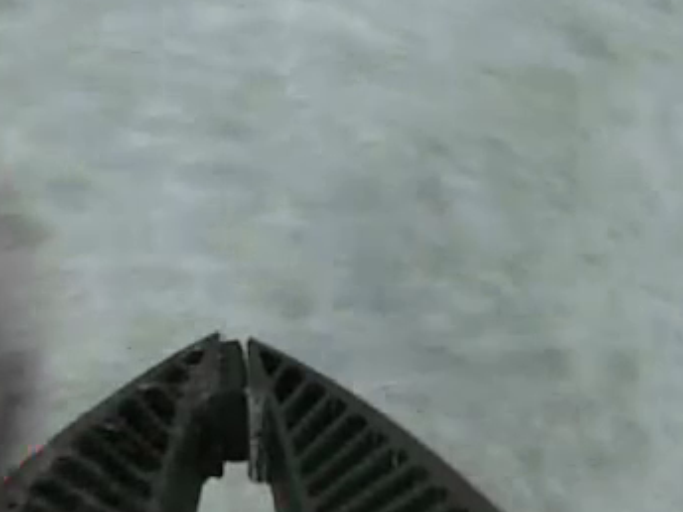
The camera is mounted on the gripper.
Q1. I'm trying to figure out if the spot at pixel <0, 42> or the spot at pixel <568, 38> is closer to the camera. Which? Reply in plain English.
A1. The spot at pixel <0, 42>, I think.

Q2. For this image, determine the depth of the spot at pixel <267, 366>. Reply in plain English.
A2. It's 0.133 m away.

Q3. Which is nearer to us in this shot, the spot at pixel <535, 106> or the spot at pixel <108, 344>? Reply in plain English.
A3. Looks like the spot at pixel <108, 344>.

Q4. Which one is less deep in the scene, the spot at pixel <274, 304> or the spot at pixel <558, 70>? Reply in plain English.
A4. Going with the spot at pixel <274, 304>.

